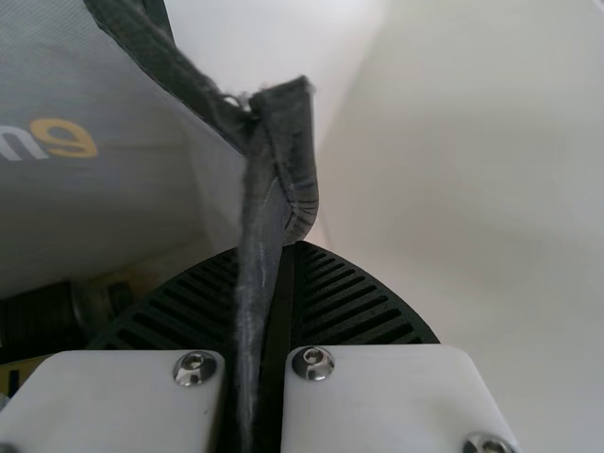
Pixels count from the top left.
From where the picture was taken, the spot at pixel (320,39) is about 40.3 cm away.
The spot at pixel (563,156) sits 30.3 cm from the camera.
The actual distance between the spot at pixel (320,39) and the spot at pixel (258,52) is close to 7.0 cm.
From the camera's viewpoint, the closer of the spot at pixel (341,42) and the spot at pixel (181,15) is the spot at pixel (181,15).
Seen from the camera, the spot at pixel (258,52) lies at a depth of 39.8 cm.
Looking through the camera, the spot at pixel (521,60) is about 32.4 cm away.
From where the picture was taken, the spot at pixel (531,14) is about 31.7 cm away.
